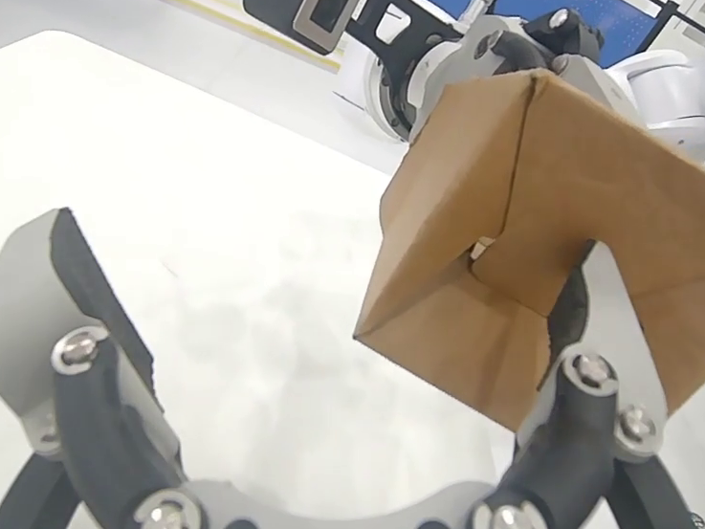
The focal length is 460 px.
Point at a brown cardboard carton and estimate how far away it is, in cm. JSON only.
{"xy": [620, 187], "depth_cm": 10.3}
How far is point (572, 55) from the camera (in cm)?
17.5
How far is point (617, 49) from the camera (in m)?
2.849
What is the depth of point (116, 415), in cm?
7.0
